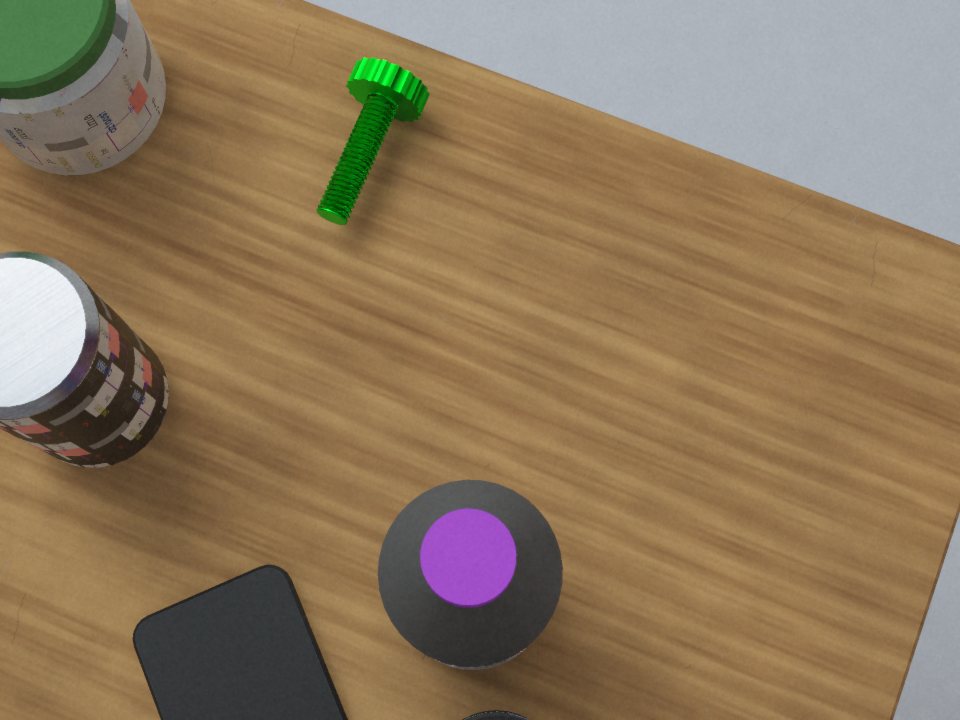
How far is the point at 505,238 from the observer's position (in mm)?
635

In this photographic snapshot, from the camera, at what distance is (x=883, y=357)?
24.42 inches

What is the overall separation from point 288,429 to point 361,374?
4.2cm

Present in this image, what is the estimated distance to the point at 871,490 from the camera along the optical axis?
23.83 inches

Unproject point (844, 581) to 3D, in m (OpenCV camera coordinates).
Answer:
(0.164, 0.100, 0.596)

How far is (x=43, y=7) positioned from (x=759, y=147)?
102.8cm

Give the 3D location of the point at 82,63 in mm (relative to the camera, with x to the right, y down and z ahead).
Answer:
(-167, -125, 558)

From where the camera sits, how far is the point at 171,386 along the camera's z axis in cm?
61.8

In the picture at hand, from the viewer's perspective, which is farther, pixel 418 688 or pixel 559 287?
pixel 559 287

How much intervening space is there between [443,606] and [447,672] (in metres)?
0.162

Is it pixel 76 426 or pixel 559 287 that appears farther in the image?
pixel 559 287

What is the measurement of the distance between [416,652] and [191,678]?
0.324 ft

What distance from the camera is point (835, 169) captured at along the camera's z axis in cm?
145.1

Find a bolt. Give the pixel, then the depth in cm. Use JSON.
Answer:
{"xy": [380, 106], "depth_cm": 62.3}

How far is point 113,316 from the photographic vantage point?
0.535 metres

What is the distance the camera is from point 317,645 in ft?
1.920

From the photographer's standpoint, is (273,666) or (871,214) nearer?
(273,666)

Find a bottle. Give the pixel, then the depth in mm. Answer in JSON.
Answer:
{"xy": [470, 573], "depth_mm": 413}

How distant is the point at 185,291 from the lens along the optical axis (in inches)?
24.77
